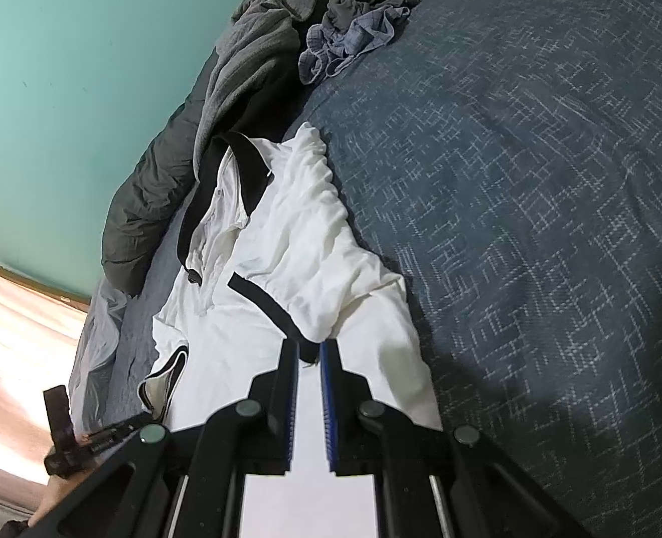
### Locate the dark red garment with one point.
The camera can't see the dark red garment from here.

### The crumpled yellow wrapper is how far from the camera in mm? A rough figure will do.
I can't spot any crumpled yellow wrapper.

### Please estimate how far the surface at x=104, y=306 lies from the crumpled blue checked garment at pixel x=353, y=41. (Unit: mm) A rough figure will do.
I'd say 1420 millimeters.

